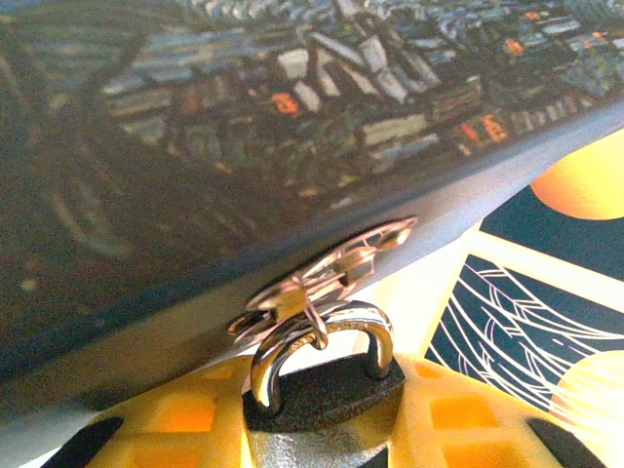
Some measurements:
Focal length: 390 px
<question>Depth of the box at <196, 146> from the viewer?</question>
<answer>around 52 mm</answer>
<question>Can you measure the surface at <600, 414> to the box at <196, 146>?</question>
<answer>around 735 mm</answer>
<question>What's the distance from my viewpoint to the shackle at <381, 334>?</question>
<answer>around 75 mm</answer>
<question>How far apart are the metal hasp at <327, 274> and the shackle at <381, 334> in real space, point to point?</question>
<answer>around 19 mm</answer>
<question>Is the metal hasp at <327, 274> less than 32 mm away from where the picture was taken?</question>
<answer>no</answer>
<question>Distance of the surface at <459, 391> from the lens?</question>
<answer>around 70 mm</answer>
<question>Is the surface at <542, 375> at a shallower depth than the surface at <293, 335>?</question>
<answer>no</answer>
